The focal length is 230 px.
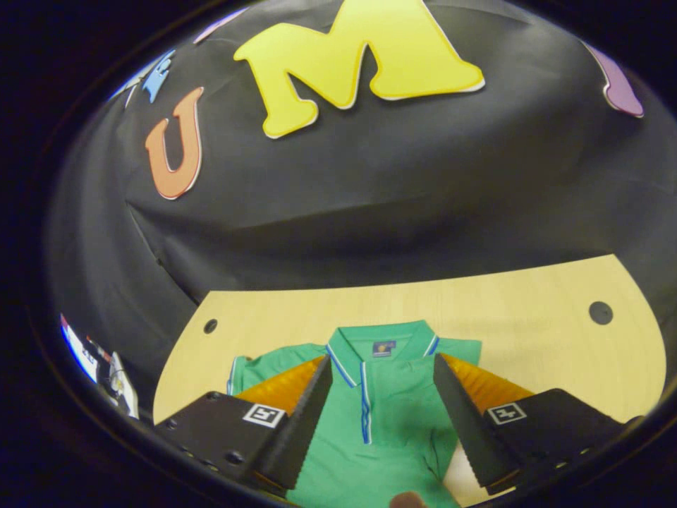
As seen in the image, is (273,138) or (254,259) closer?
(273,138)

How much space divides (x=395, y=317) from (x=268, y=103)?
0.464 m

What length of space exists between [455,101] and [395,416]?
47.0 cm

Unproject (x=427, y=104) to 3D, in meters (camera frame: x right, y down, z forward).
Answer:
(0.104, -0.232, 0.223)

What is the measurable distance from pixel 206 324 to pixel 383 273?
0.504 m

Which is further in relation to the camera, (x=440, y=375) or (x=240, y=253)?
(x=240, y=253)

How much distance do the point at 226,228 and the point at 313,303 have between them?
0.297 m

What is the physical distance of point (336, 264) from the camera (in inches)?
18.86

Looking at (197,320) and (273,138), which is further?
(197,320)

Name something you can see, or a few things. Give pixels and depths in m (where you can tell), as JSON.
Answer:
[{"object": "green polo shirt", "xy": [387, 437]}, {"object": "light wooden table", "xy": [528, 317], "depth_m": 0.244}]

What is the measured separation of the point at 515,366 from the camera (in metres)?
0.196

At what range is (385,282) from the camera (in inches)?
18.70

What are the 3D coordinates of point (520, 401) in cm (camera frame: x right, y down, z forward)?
(7.0, 7.0, 5.0)

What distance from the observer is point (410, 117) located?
0.806 ft

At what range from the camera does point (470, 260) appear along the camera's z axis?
0.372 meters

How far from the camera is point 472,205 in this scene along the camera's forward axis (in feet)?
0.997

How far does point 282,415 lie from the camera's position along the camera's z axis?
6.8 centimetres

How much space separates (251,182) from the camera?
1.300ft
